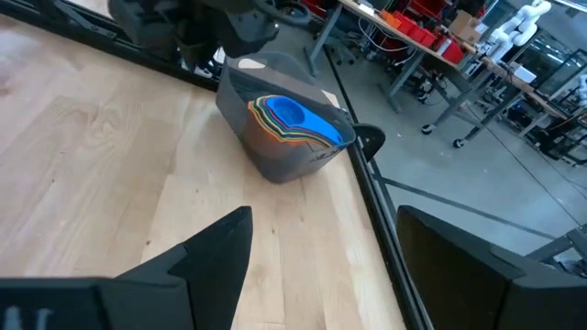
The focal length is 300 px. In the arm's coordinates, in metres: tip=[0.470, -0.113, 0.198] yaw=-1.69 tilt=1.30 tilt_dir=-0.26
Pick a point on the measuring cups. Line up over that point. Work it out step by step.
Measuring cups: at (300, 119)
Spot straight below the gripper: below the image
Gap right in the image ≈ 0.047 m
Gap up in the image ≈ 0.277 m
Image right, in the arm's axes = (cos(yaw), sin(yaw)) = (cos(-1.69), sin(-1.69)) = (-0.119, -0.993)
Image up, in the arm's axes = (-sin(yaw), cos(yaw)) = (0.993, -0.119)
Move = gap right × image right + gap up × image up = 0.047 × (-0.119, -0.993) + 0.277 × (0.993, -0.119) = (0.269, -0.080) m
Target = tip + move = (0.470, -0.113) + (0.269, -0.080) = (0.739, -0.193) m
Distance to move = √(0.269² + (-0.080)²) = 0.281 m
Lined up to begin with (within 0.02 m)? 0.281 ≥ 0.02, so no
